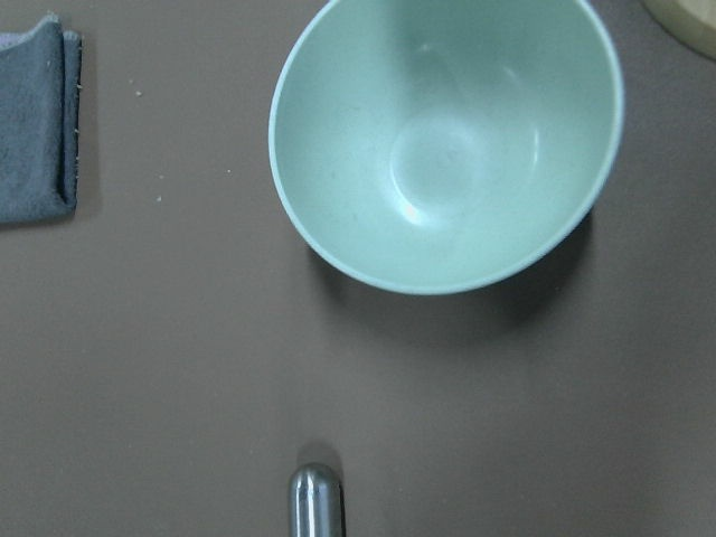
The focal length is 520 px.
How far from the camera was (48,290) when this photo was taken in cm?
31.7

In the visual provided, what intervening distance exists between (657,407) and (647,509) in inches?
1.66

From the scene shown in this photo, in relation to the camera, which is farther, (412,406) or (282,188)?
(412,406)

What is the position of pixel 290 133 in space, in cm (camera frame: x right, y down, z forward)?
(-3.0, -5.8, 22.3)

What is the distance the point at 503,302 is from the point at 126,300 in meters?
0.210

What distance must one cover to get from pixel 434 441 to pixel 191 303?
149 mm

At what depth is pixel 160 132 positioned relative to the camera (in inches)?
11.95

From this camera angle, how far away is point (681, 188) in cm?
22.1

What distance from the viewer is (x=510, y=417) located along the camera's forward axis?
0.233 metres

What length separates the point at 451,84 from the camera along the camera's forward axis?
0.244 m

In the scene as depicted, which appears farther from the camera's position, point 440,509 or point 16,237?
point 16,237

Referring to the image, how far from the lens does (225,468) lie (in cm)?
27.1

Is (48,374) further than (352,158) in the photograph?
Yes

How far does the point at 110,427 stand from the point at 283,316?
125mm

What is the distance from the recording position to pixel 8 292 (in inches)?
12.87

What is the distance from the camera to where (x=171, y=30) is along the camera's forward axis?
0.308 meters

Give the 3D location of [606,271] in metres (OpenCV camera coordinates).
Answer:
(0.109, 0.002, 0.227)

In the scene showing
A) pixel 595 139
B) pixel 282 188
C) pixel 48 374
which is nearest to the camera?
pixel 595 139

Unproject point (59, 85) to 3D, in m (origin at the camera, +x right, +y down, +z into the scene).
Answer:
(-0.183, -0.111, 0.316)

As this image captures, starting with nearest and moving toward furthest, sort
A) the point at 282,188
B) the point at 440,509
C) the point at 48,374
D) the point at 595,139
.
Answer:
the point at 595,139 → the point at 282,188 → the point at 440,509 → the point at 48,374

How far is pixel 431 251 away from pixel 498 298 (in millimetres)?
38

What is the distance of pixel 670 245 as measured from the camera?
0.221 meters

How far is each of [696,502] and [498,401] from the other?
86 millimetres
